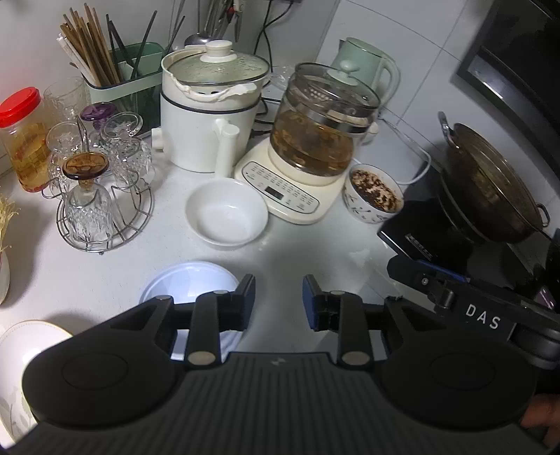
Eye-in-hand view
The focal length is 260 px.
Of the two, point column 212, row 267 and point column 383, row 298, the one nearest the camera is point column 212, row 267.
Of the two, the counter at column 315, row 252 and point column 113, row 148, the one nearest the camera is point column 113, row 148.
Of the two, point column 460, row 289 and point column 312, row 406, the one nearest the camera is point column 312, row 406.
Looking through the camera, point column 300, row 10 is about 24.5 inches away.
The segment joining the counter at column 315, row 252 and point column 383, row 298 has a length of 5.5 inches.
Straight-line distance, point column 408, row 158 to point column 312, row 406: 32.5 inches.
